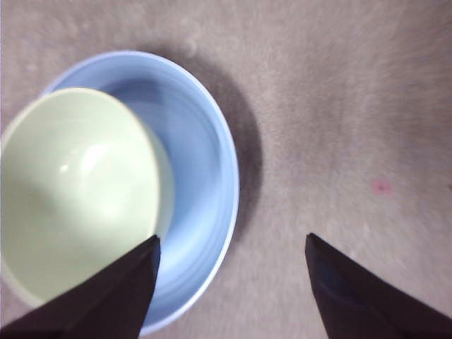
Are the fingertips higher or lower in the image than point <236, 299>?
The fingertips are higher in the image.
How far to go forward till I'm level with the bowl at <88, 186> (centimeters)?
It's 14.0 centimeters.
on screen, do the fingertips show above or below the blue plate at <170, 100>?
The fingertips appear below the blue plate at <170, 100> in the 2D image.
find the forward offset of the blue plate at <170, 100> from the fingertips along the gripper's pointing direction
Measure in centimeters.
About 14.6 centimeters.
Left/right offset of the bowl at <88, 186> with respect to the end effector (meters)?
That's 0.120 meters left.
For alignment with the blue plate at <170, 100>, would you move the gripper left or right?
From what I can see, left.
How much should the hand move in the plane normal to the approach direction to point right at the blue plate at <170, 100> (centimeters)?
Move 4.8 centimeters left and 3.2 centimeters up.
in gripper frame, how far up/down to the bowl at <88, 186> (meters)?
It's 0.039 meters down.
